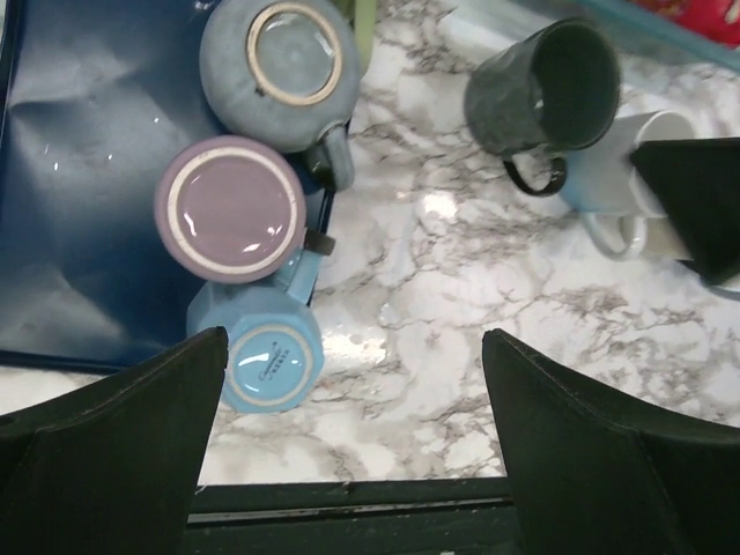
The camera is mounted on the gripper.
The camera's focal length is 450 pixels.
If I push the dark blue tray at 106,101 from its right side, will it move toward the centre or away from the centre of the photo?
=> away from the centre
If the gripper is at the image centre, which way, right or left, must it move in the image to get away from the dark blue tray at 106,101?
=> right
